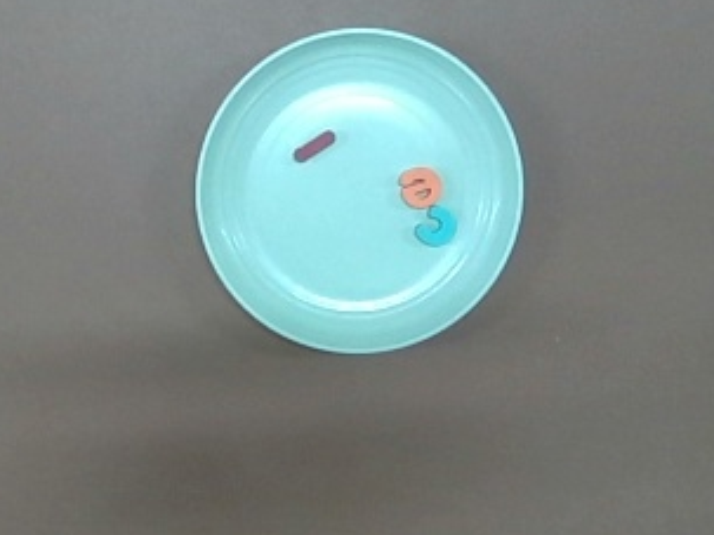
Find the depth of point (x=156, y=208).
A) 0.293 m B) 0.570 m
B)

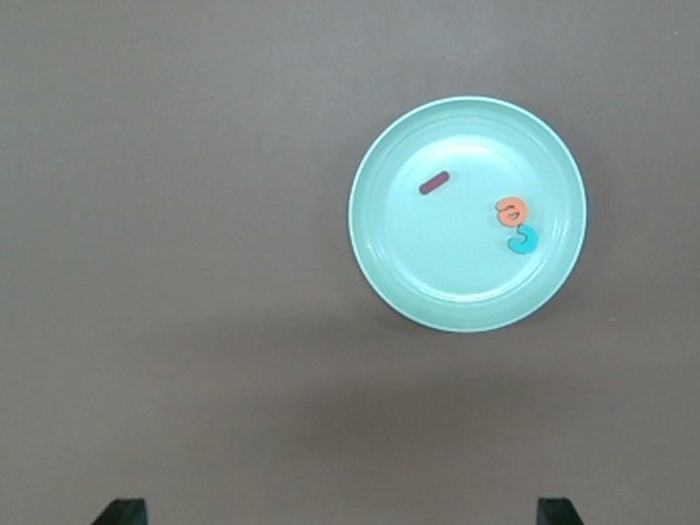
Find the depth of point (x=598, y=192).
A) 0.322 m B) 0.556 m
B)

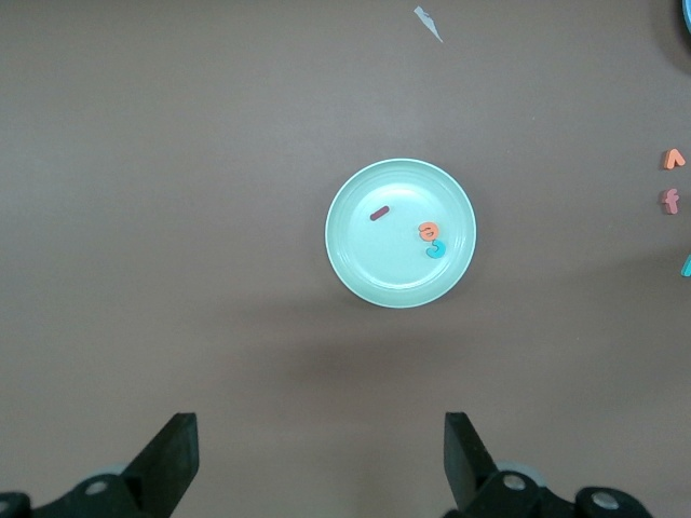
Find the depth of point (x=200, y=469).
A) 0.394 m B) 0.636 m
B)

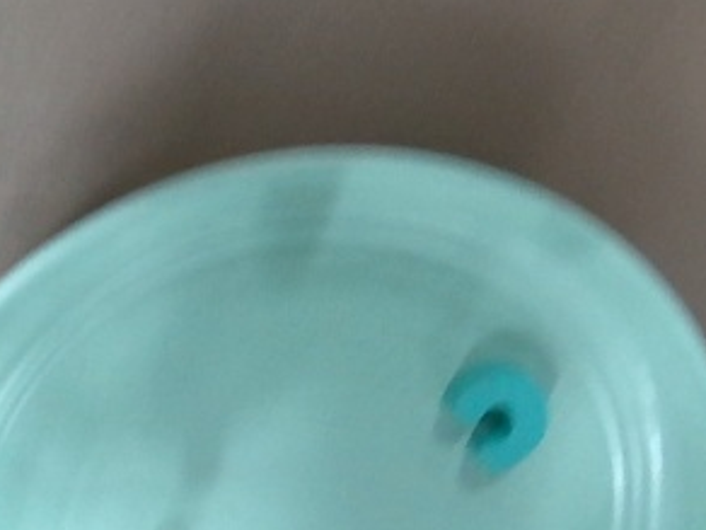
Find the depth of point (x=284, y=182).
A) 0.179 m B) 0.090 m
A)

